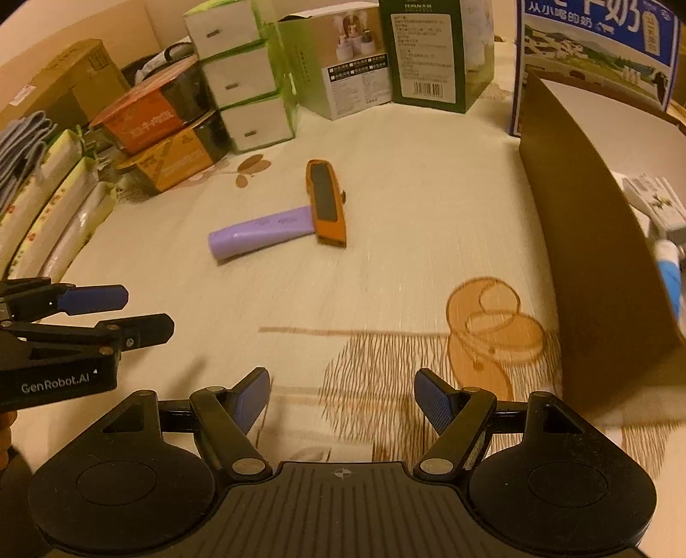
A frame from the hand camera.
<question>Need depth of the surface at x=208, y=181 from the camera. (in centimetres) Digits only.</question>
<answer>42.1</answer>
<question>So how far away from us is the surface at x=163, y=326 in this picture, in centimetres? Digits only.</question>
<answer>17.4</answer>
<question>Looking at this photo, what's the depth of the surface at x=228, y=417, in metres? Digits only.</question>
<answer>0.078</answer>
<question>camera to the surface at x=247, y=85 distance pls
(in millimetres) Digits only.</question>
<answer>362</answer>
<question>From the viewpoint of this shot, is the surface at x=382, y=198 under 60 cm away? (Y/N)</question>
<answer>Y</answer>
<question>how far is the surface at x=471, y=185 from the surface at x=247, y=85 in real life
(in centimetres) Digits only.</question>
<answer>32.6</answer>
